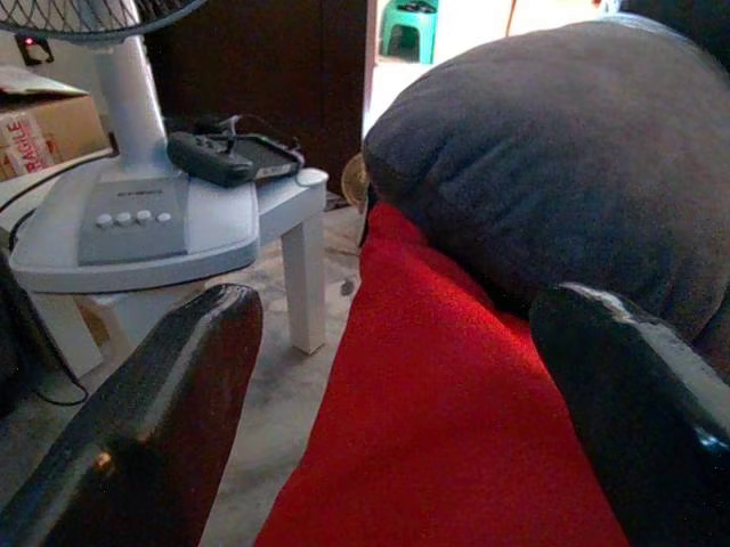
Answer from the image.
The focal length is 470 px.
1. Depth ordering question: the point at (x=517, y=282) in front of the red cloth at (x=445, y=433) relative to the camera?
no
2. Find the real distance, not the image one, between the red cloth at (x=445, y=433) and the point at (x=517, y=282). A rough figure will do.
100 millimeters
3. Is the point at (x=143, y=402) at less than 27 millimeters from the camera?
no
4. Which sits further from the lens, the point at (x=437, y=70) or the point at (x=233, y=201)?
the point at (x=233, y=201)
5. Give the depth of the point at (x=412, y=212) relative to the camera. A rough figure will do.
301 millimeters
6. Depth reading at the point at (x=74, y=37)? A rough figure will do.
341 millimeters
